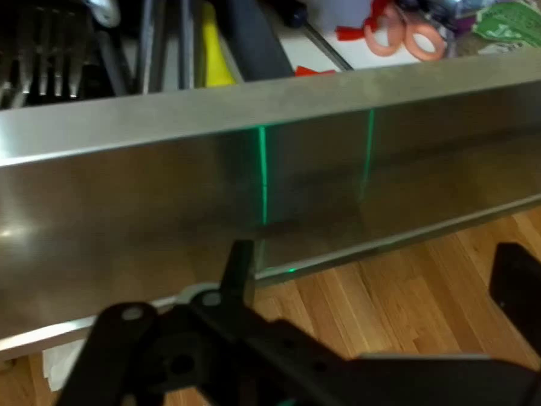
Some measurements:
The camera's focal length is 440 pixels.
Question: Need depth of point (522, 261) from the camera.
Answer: Approx. 13.8 cm.

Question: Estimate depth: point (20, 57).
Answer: Approx. 30.6 cm.

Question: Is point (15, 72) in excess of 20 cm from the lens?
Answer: Yep.

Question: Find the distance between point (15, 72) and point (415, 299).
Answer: Approx. 106.1 cm.

